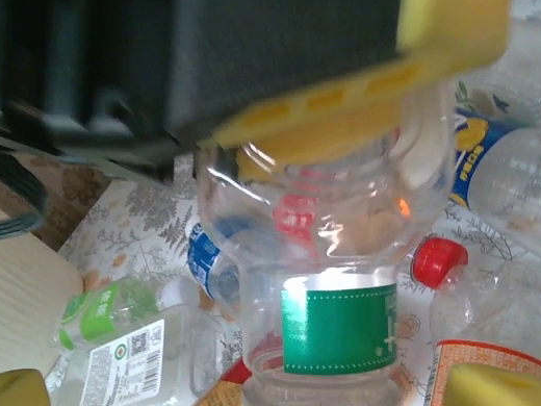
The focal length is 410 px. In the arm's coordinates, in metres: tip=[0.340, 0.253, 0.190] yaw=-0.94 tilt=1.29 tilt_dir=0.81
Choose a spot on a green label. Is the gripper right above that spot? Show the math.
Green label: at (337, 325)
Spot straight below the gripper: (262, 396)
Gap right in the picture ≈ 0.023 m
Gap up in the picture ≈ 0.009 m
Picture right, in the arm's axes = (cos(yaw), sin(yaw)) = (cos(-0.94), sin(-0.94)) = (0.590, -0.808)
Picture up, in the arm's axes = (-sin(yaw), cos(yaw)) = (0.808, 0.590)
Move = gap right × picture right + gap up × picture up = 0.023 × (0.590, -0.808) + 0.009 × (0.808, 0.590) = (0.021, -0.013) m
New position = tip + move = (0.340, 0.253) + (0.021, -0.013) = (0.361, 0.240) m
Length of the move = √(0.021² + (-0.013)²) = 0.025 m
Lined up (within 0.02 m)? 0.025 ≥ 0.02, so no
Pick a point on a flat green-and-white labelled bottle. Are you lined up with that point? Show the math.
Flat green-and-white labelled bottle: at (113, 365)
Spot straight below the gripper: (262, 396)
Gap right in the picture ≈ -0.196 m
Gap up in the picture ≈ 0.115 m
Picture right, in the arm's axes = (cos(yaw), sin(yaw)) = (cos(-0.94), sin(-0.94)) = (0.590, -0.808)
Picture up, in the arm's axes = (-sin(yaw), cos(yaw)) = (0.808, 0.590)
Move = gap right × picture right + gap up × picture up = -0.196 × (0.590, -0.808) + 0.115 × (0.808, 0.590) = (-0.023, 0.226) m
New position = tip + move = (0.340, 0.253) + (-0.023, 0.226) = (0.317, 0.479) m
Length of the move = √((-0.023)² + 0.226²) = 0.227 m
Lined up (within 0.02 m)? 0.227 ≥ 0.02, so no
